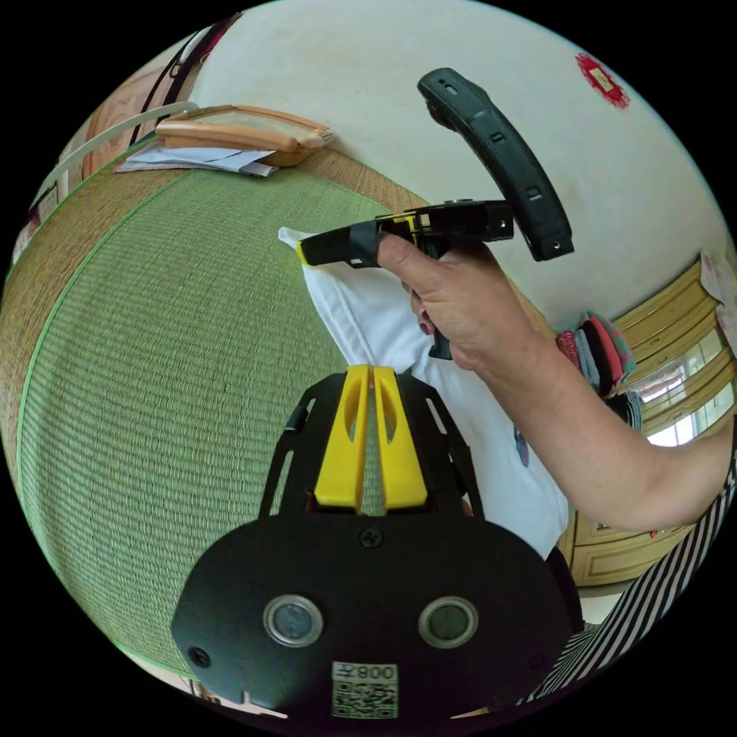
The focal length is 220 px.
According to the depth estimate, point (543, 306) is 36 inches from the camera.
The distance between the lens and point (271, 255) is 8 inches.
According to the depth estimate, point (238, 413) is 5 inches from the camera.
